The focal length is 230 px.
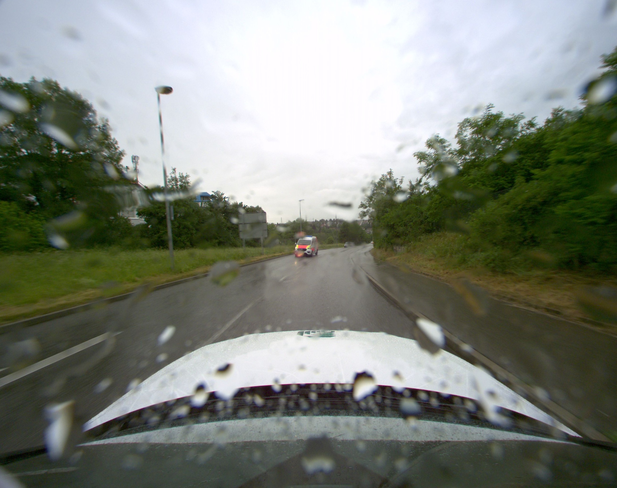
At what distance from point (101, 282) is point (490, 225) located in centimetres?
1275

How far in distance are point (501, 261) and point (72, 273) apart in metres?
13.8

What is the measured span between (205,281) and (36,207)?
871 inches

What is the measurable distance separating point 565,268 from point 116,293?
11.1 m

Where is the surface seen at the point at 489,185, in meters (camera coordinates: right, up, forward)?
(8.83, 2.82, 11.56)

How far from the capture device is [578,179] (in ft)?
15.8

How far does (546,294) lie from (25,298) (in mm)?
11453

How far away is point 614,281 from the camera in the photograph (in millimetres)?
4183

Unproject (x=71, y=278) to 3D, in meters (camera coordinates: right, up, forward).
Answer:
(-7.11, -1.04, 6.79)

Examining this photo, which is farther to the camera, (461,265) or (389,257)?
(389,257)

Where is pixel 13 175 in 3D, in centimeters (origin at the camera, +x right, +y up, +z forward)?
(-2146, 474, 1658)

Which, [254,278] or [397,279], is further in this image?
[254,278]

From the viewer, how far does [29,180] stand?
19259 mm

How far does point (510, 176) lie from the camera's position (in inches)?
455

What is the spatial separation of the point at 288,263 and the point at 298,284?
890cm

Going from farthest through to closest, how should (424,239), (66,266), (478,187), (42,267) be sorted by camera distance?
(424,239) → (478,187) → (66,266) → (42,267)

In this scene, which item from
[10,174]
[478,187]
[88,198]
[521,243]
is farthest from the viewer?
[88,198]

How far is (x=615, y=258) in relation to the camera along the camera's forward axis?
4.11 m

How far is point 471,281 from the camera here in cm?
679

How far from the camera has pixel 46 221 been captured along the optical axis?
58.0 feet

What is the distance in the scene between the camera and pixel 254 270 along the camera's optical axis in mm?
13018

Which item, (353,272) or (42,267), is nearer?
(42,267)

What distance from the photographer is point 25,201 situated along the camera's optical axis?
61.5ft
